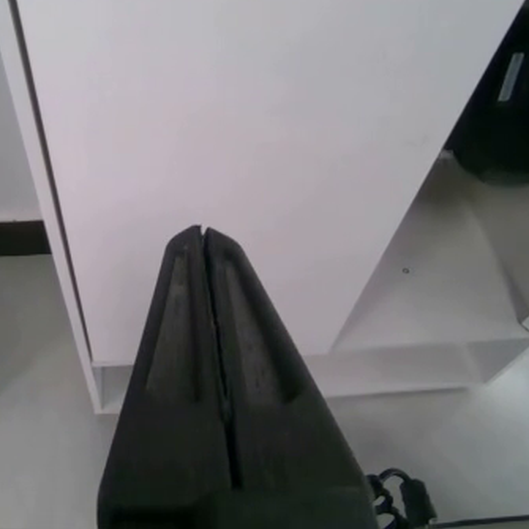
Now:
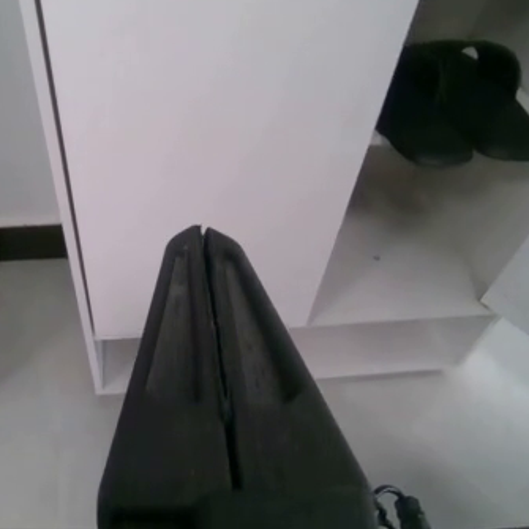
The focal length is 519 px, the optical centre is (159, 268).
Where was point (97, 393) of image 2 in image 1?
[95, 413]
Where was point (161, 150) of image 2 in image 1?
[173, 179]
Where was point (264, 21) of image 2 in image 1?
[314, 27]
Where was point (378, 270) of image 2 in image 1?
[409, 286]
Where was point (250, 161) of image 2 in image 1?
[281, 191]
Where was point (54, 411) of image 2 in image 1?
[48, 431]
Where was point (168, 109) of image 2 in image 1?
[183, 133]
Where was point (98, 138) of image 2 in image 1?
[95, 166]
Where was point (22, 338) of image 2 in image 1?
[14, 347]
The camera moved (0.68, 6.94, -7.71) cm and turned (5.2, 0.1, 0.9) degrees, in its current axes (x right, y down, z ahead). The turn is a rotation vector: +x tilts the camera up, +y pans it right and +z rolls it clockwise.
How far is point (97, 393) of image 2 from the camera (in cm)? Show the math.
Same point in image 1: (95, 413)
Lens distortion: small
With the camera's turn undone = (95, 413) rotated by (-5.2, -0.1, -0.9) degrees = (95, 466)
Parallax in y = 466 − 393 = 73 px
Pixels from centre = 466 − 268 = 198 px
Depth = (focal length × move down − pixels from centre × move ahead) / parallax = (519 × 6.94 − 198 × (-7.71)) / 73 = (3601.86 − (-1526.58)) / 73 = 5128.44 / 73 = 70.3 cm
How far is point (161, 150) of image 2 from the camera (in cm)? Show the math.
Same point in image 1: (173, 179)
Lens distortion: small
With the camera's turn undone = (173, 179) rotated by (-5.2, -0.1, -0.9) degrees = (171, 227)
Parallax in y = 227 − 150 = 77 px
Pixels from centre = 227 − 268 = -41 px
Depth = (focal length × move down − pixels from centre × move ahead) / parallax = (519 × 6.94 − (-41) × (-7.71)) / 77 = (3601.86 − 316.11) / 77 = 3285.75 / 77 = 42.7 cm
